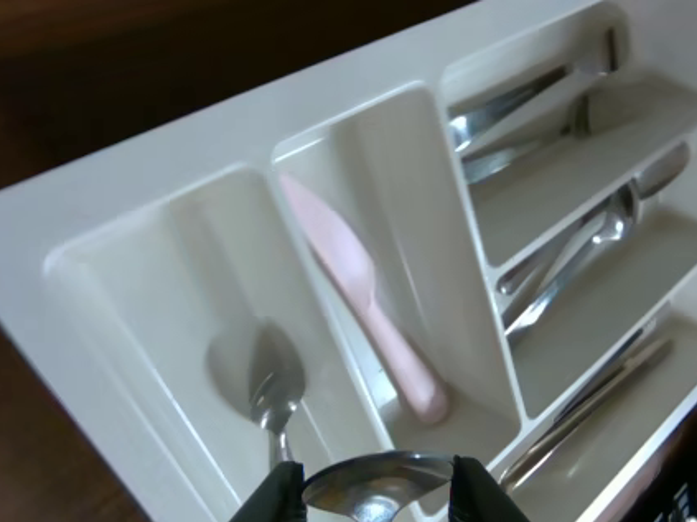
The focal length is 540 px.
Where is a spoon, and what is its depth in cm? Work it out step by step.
Pixel: (275, 372)
Edge pixels: (251, 393), (300, 399)
Span in pixels = √((300 − 251)² + (399 − 393)²) = 49 px
Real span ≈ 2.4 cm
Distance from the camera = focal length × real span ÷ span in pixels = 540 × 2.4 ÷ 49 = 26.4 cm
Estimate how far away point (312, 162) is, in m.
0.25
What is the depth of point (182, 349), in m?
0.23
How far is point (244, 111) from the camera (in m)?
0.18
